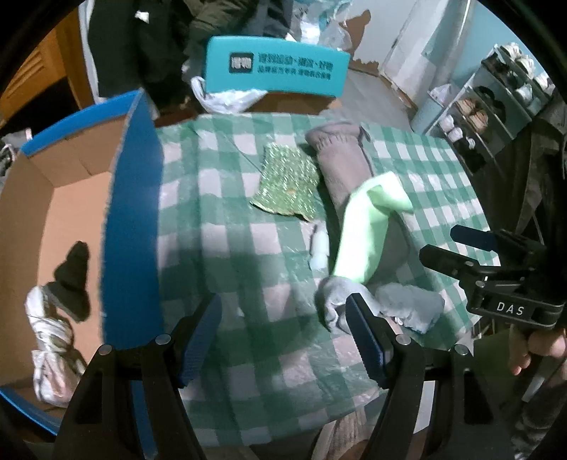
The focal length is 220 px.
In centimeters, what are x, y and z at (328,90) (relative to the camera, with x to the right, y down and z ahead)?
(11.9, -38.4, 45.5)

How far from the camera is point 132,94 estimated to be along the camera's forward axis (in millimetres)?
142

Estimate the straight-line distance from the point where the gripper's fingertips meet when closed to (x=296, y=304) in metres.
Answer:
0.09

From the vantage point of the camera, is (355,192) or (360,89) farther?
(360,89)

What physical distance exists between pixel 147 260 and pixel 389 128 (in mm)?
444

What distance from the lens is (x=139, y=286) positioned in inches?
5.45

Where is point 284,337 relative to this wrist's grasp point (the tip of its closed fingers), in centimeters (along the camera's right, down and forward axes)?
(0.3, 6.2, 6.7)

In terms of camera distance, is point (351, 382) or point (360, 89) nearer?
point (351, 382)

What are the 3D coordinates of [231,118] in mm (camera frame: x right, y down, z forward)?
(-74, -174, 273)

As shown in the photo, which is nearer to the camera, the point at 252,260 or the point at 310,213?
the point at 252,260

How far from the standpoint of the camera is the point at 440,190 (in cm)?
34.6

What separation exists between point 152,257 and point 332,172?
0.21 metres

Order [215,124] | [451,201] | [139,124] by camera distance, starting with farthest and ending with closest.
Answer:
1. [451,201]
2. [215,124]
3. [139,124]

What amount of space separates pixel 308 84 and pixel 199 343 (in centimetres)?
55.7

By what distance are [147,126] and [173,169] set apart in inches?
2.91

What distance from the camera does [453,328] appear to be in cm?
22.3

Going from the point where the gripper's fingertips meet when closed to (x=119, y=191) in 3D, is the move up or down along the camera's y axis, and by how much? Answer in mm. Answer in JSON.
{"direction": "up", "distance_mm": 67}

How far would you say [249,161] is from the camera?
10.41 inches

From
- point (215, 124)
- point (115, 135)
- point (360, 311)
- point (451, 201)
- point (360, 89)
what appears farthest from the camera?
point (360, 89)

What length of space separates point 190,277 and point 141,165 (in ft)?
0.39

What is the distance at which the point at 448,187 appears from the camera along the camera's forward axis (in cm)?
35.2

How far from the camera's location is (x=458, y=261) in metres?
0.12

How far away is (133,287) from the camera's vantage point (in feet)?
0.42

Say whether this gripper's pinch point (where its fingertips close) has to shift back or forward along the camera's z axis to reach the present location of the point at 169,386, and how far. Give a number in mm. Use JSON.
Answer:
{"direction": "back", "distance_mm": 82}

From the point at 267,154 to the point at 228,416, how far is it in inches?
11.90

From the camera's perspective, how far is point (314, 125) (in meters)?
0.31

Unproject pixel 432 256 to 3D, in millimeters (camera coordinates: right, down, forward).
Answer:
(116, 14, 138)
